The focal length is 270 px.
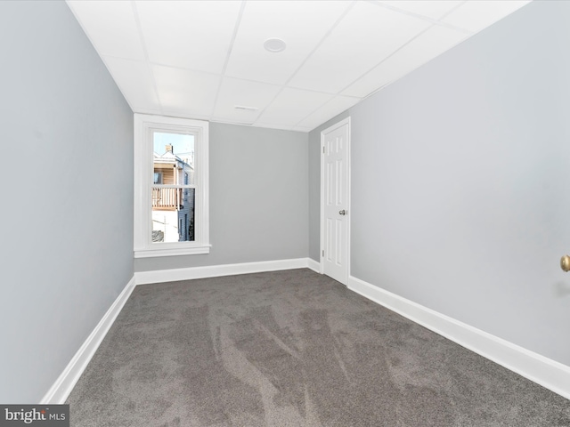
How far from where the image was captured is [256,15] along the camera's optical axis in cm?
183

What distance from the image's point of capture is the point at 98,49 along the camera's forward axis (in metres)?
2.21

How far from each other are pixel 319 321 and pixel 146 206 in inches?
115

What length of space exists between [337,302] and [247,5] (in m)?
2.87

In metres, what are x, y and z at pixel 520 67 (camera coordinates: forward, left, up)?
(1.78, -1.58, 0.98)

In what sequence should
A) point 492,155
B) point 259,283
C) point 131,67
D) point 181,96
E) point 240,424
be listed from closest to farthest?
point 240,424 → point 492,155 → point 131,67 → point 181,96 → point 259,283

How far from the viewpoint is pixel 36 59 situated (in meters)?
1.35

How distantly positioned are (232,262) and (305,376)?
2786 millimetres

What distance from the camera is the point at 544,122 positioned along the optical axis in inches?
65.7

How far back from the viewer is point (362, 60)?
7.80 ft

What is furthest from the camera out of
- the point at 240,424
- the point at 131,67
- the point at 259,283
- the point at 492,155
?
the point at 259,283

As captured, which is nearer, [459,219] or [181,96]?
[459,219]

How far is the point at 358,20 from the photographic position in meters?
1.89

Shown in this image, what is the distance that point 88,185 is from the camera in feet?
6.58

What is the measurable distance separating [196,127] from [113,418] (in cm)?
364

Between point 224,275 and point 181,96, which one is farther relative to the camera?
point 224,275

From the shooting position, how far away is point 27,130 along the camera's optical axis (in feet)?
4.15

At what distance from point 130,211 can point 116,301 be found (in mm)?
1254

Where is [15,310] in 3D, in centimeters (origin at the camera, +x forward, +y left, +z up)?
(117, 119, -43)

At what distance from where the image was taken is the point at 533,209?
1724mm

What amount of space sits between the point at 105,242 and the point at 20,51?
1653 millimetres

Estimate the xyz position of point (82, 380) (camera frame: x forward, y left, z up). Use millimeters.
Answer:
(1714, 1308, -1078)

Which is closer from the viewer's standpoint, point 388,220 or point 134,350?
point 134,350
